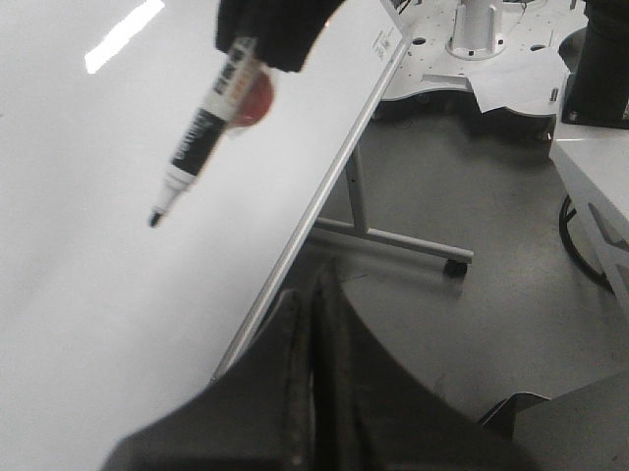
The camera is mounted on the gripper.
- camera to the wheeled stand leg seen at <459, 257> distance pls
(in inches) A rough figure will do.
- Around 52 in.
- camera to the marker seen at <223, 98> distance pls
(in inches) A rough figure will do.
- Around 8 in.
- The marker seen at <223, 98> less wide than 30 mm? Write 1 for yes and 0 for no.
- 1
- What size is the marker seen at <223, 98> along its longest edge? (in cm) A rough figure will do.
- I'd put the marker seen at <223, 98> at 9 cm.
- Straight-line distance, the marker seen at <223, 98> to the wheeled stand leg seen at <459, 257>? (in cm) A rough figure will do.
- Around 120 cm, point to point.
